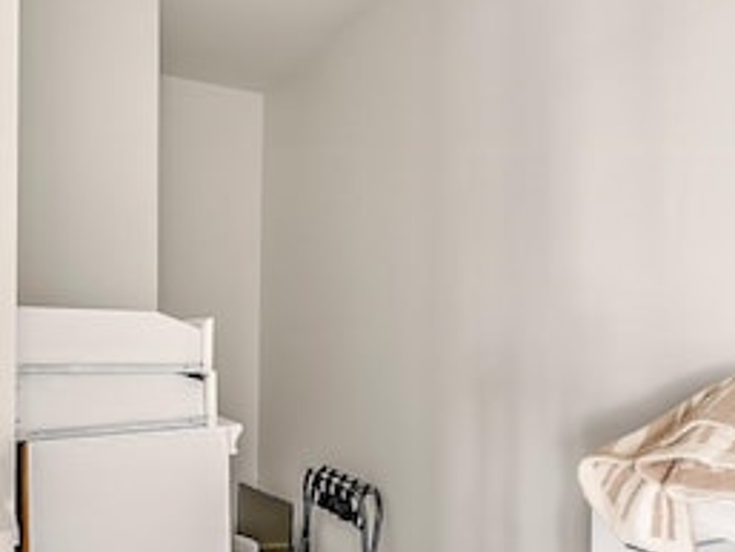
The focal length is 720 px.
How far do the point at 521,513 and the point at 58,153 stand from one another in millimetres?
1899

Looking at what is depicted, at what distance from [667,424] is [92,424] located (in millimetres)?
1161

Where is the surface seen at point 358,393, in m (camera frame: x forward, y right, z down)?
(2.78, -0.01, 0.46)

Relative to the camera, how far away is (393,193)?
2.57 m

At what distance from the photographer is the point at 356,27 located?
287cm

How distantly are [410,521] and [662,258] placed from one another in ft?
4.48

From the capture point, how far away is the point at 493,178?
2012mm

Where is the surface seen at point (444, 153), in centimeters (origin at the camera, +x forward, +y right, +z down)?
(226, 26, -38)

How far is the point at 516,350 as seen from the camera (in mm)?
1887

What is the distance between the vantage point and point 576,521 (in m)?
1.63

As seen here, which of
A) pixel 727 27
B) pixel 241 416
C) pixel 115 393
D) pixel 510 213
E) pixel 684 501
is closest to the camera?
pixel 684 501

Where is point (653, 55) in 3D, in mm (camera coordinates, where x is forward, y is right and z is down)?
(1497, 623, -472)

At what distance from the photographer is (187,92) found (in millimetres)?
3732

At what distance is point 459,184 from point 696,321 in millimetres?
973

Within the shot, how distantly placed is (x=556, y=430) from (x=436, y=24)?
1.35 m

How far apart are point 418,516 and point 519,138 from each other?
4.15 feet

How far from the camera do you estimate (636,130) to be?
1.53 metres

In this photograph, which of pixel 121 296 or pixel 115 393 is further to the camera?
pixel 121 296

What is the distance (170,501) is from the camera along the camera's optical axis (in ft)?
5.23

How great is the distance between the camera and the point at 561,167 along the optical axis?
5.75ft

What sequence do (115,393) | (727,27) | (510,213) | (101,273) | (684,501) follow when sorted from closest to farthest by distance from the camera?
(684,501)
(727,27)
(115,393)
(510,213)
(101,273)

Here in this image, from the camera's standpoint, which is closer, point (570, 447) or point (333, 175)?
point (570, 447)

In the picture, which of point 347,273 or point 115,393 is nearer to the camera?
point 115,393
